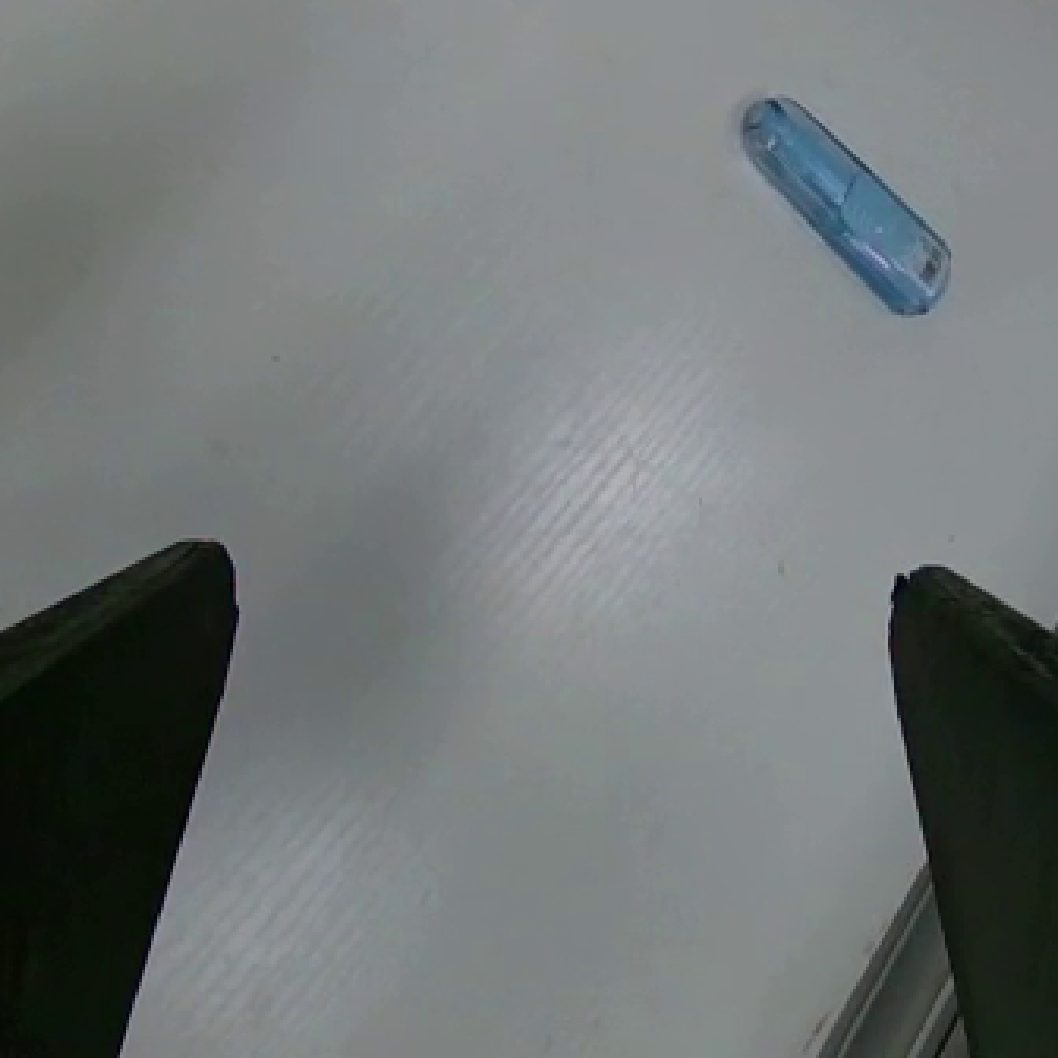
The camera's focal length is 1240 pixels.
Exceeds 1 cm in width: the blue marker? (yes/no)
yes
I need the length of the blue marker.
8.5 cm
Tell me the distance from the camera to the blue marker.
36.7 cm
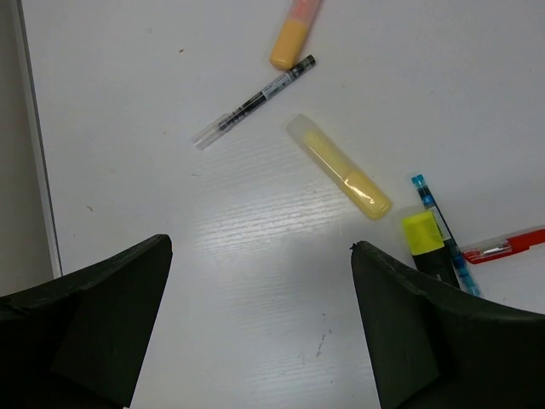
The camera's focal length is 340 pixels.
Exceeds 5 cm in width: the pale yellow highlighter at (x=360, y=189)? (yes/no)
no
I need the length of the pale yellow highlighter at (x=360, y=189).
11.9 cm
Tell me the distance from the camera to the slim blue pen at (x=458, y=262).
27.7 cm
